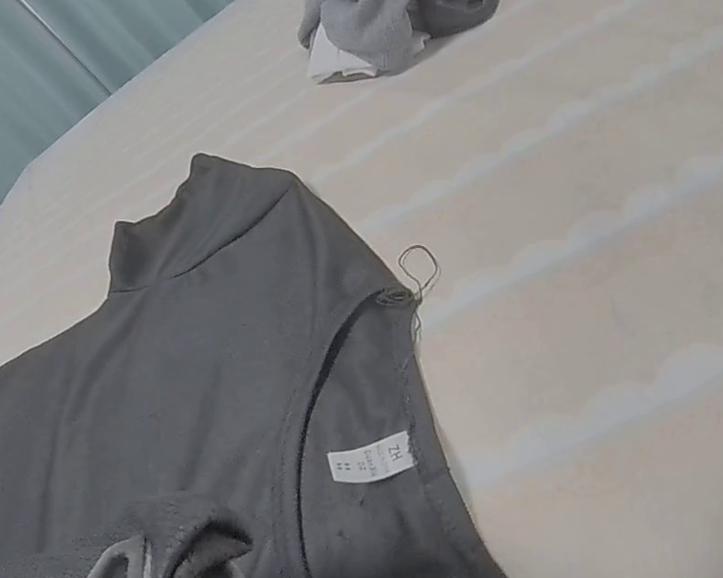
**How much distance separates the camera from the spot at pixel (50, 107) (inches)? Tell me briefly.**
56.6 in or so.

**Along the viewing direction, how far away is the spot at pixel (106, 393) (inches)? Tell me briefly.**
Looks like 11.3 in.

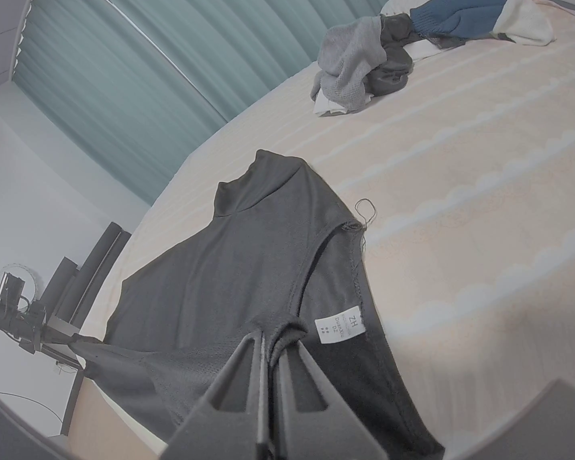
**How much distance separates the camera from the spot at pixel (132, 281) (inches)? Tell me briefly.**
17.7 in or so.

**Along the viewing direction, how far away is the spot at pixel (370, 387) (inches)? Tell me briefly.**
Looks like 3.8 in.

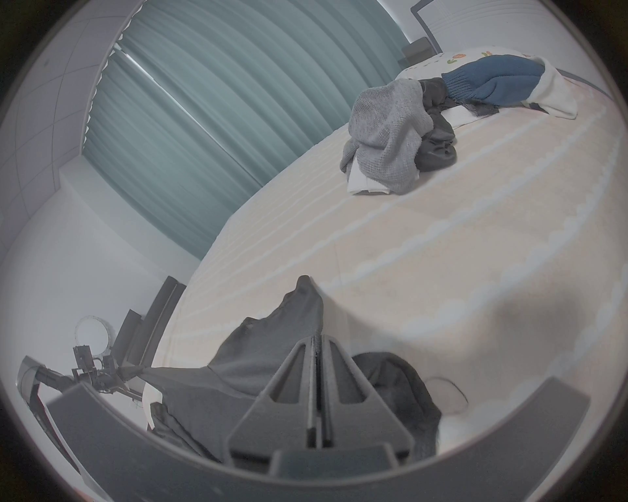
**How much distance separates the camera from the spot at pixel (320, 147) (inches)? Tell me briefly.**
31.1 in or so.

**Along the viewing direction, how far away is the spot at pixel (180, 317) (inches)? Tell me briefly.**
Looks like 22.7 in.

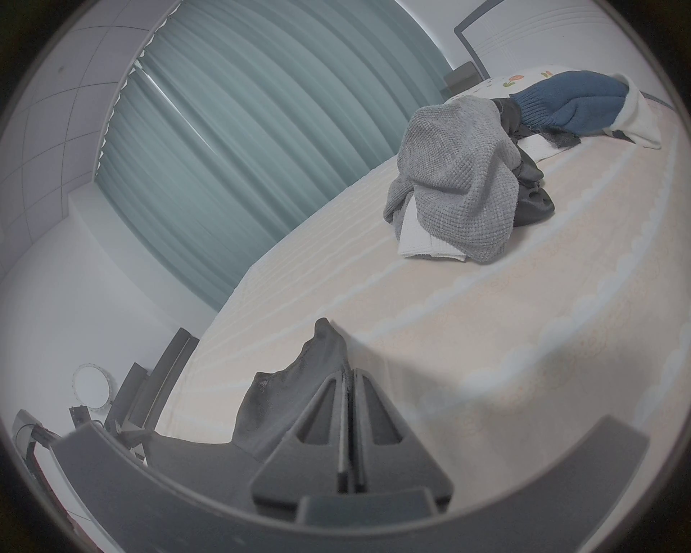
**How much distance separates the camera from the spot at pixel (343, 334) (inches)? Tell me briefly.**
7.7 in or so.

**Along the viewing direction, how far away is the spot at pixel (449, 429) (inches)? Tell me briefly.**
Looks like 3.2 in.

